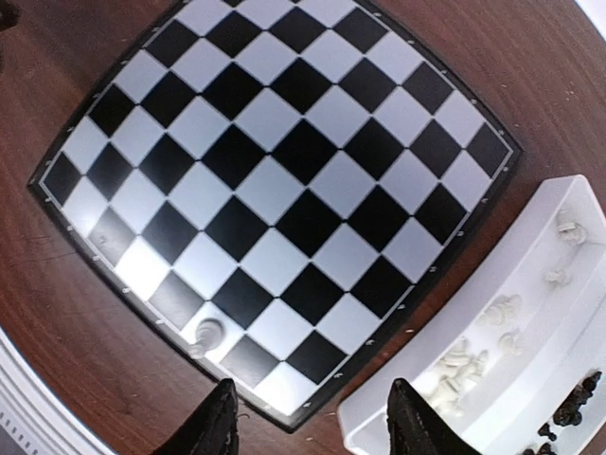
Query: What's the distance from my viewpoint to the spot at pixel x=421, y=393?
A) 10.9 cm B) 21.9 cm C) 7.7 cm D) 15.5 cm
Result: B) 21.9 cm
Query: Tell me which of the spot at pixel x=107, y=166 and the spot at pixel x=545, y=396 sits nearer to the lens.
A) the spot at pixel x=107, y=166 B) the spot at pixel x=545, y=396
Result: A) the spot at pixel x=107, y=166
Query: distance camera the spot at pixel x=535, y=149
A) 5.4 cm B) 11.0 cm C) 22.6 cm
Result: C) 22.6 cm
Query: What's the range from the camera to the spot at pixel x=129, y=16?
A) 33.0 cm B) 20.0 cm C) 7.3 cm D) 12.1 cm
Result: B) 20.0 cm
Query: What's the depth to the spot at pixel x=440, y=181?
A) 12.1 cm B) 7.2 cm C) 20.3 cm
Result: C) 20.3 cm
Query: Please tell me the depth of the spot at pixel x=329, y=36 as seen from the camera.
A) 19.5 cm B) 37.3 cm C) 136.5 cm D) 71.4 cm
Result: A) 19.5 cm
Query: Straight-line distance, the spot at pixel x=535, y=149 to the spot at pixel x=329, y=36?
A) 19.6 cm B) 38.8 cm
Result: A) 19.6 cm
